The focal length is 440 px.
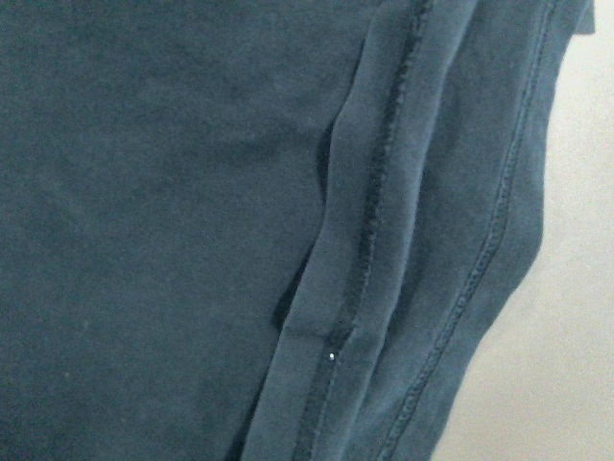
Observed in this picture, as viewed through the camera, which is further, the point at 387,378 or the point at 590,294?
the point at 590,294

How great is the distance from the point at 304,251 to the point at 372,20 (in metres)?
0.081

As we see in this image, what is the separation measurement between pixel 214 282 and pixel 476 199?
0.094 m

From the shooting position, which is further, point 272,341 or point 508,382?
point 508,382

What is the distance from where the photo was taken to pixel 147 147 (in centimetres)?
13.9

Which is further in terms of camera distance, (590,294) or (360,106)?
(590,294)

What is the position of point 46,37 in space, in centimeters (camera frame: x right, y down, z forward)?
(-7.7, -5.7, 13.1)

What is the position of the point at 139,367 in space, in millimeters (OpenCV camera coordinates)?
(-54, 44, 141)

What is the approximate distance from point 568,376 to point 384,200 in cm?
11.1

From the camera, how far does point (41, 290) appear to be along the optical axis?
13.5 centimetres

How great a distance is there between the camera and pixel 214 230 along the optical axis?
144 millimetres

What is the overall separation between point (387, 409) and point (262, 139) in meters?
0.104

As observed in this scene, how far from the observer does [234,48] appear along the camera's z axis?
0.142 meters

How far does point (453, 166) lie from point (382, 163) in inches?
1.10

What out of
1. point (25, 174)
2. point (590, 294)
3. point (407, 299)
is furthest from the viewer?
point (590, 294)

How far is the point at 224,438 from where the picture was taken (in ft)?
0.486

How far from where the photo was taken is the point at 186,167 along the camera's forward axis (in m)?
0.141

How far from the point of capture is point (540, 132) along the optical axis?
0.168 meters

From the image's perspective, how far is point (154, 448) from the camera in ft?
0.469

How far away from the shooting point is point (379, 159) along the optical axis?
0.147 metres

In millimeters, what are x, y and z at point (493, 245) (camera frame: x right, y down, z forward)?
(65, 6, 155)

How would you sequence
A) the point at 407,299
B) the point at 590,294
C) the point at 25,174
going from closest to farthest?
1. the point at 25,174
2. the point at 407,299
3. the point at 590,294
